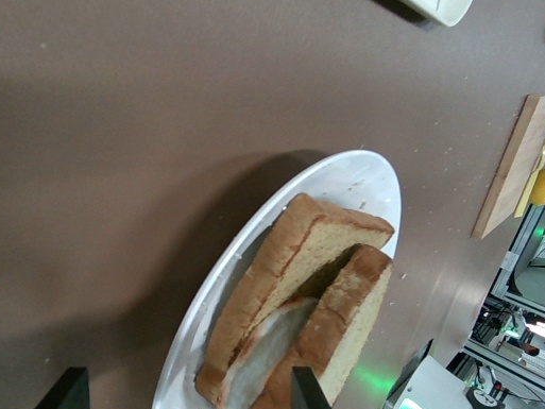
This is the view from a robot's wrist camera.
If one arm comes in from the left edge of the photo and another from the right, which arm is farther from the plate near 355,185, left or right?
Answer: left
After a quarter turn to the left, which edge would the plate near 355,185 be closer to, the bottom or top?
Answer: top
